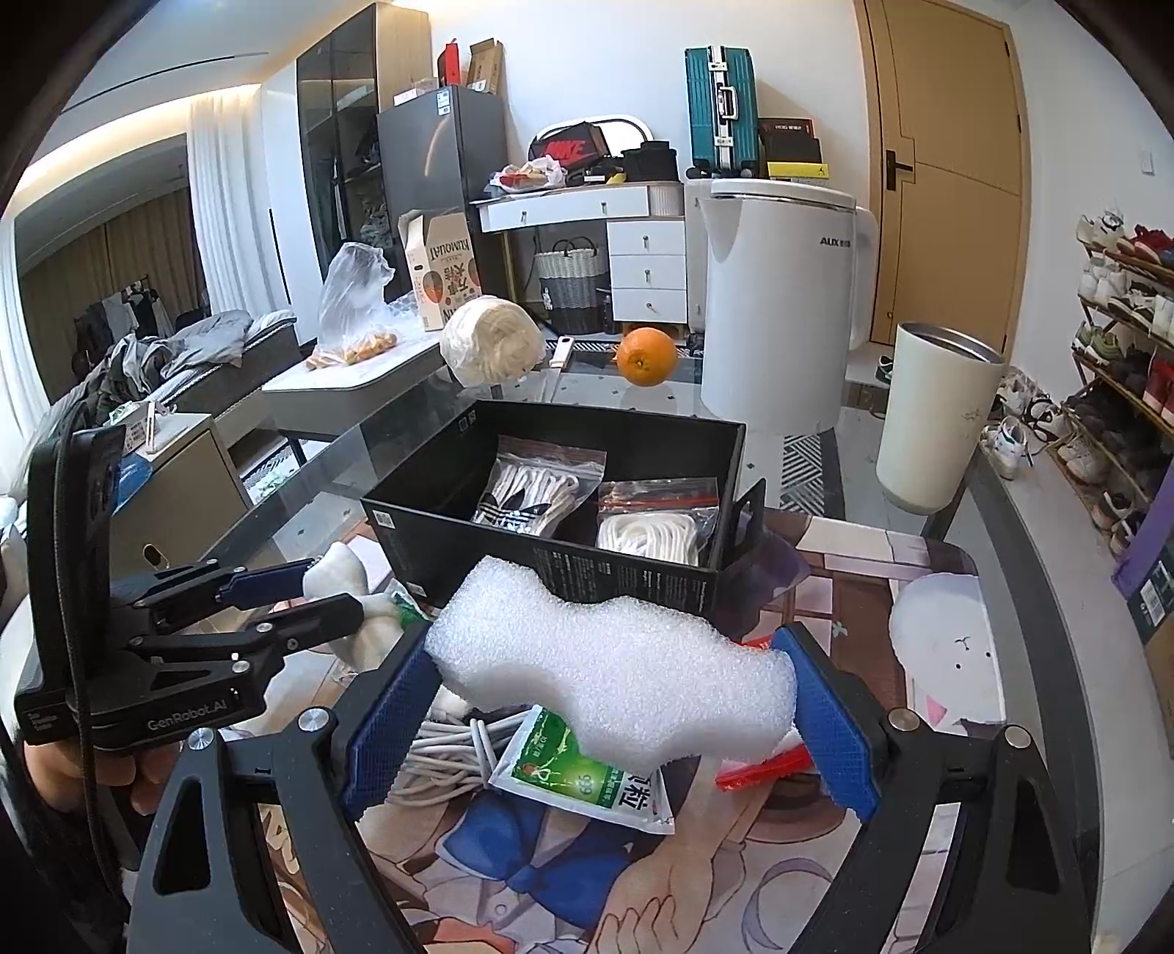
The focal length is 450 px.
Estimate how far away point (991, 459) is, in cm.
33.7
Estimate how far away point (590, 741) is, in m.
0.094
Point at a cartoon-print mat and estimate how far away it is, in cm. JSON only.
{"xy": [557, 867], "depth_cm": 13.3}
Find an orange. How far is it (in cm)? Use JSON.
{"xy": [645, 356], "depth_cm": 43.9}
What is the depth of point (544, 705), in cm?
10.4
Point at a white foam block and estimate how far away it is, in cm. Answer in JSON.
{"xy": [609, 668], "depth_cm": 10.1}
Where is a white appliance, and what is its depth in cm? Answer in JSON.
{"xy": [778, 308], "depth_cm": 32.3}
